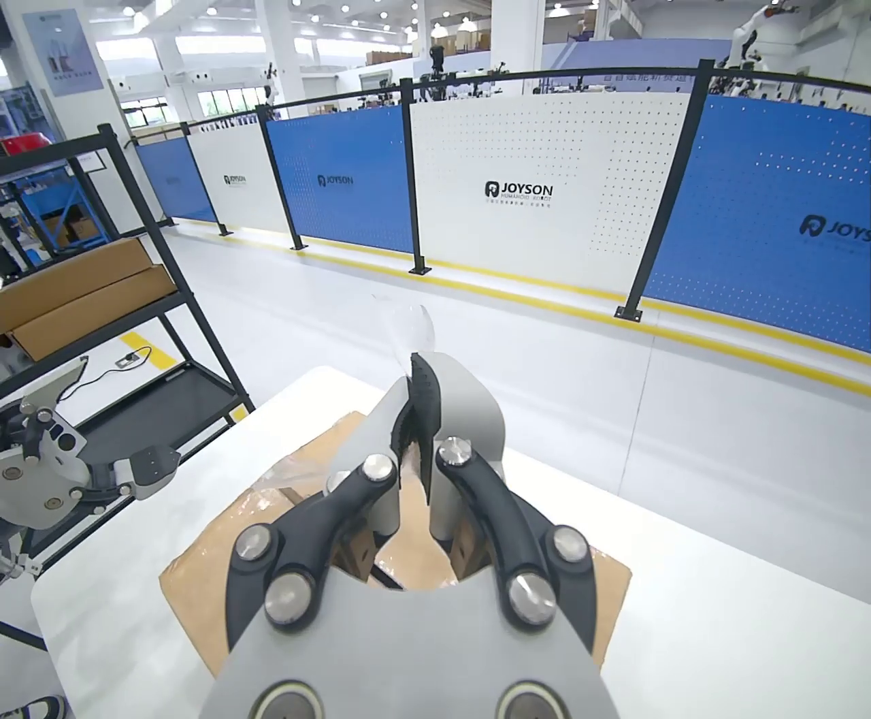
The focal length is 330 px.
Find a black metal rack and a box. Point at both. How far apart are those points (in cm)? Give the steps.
Black metal rack: pixel (182, 403), depth ≈ 94.2 cm
Box: pixel (58, 328), depth ≈ 56.3 cm
Gap across the image ≈ 18.5 cm
Depth gap = 94.2 - 56.3 = 37.9 cm
Straight-line distance = √(gap across the image² + depth gap²) = √(18.5² + 37.9²) = 42.2 cm
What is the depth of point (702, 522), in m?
0.989
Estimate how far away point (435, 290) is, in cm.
224.0
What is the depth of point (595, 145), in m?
1.582
